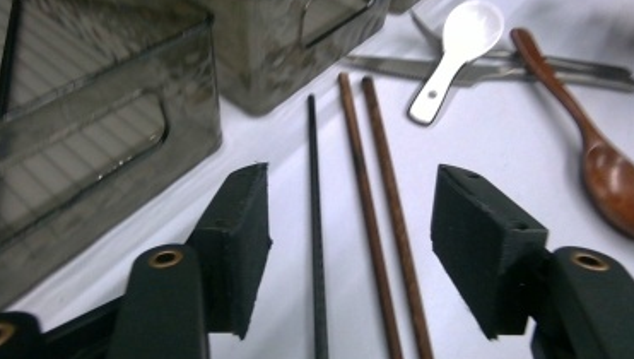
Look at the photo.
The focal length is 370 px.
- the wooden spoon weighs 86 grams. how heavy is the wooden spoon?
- 86 grams
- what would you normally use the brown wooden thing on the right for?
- eating, stirring or serving food
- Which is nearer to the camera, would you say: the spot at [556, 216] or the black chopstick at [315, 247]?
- the black chopstick at [315, 247]
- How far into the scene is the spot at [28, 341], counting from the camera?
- 2.1 inches
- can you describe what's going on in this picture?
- a black two-fingered gripper is reaching over a white surface, with one black stick and two brown ones lying between its fingers. a small white spoon, a brown wooden spoon and some metal utensils are lying further back. there are also see-through grey containers on the left.
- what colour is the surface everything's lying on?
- white
